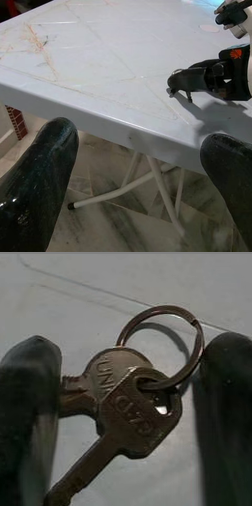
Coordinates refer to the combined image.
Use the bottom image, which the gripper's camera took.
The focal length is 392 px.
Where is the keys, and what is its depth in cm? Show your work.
Position in the image: (122, 402)
Opposite edges: (78, 375), (146, 456)
Apparent span = √((146 - 78)² + (456 - 375)²) = 106 px
Real span ≈ 2.8 cm
Distance from the camera = focal length · real span / apparent span = 392 · 2.8 / 106 = 10.4 cm
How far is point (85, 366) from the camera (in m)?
0.113
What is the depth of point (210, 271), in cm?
12.9
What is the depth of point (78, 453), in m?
0.101
